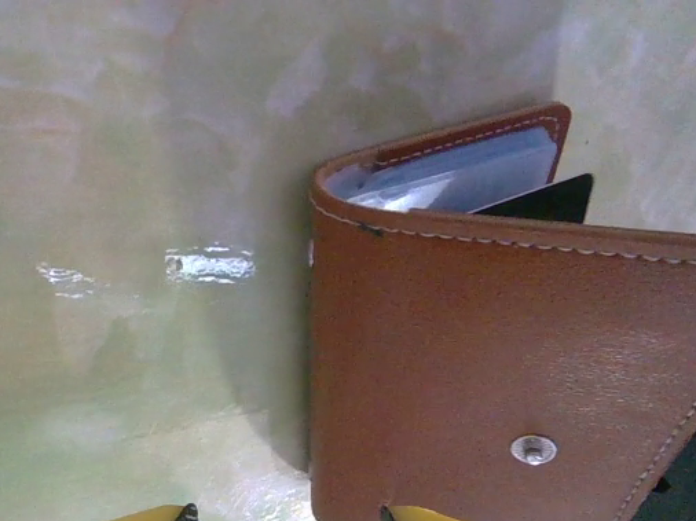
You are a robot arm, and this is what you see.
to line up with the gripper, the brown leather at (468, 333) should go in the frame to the left.
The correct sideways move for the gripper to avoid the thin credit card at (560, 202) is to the left.
